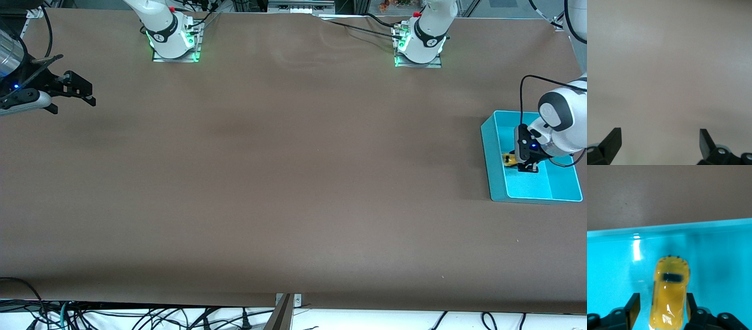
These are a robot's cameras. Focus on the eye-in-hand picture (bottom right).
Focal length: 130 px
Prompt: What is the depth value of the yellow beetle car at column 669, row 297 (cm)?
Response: 15.2 cm

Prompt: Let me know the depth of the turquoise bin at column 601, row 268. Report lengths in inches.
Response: 7.4 in

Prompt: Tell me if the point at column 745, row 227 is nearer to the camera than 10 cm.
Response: no

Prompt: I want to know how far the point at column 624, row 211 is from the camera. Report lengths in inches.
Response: 7.2 in

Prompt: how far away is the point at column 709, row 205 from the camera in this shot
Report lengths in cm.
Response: 18.7 cm

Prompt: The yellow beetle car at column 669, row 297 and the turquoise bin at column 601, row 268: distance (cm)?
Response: 10.7 cm

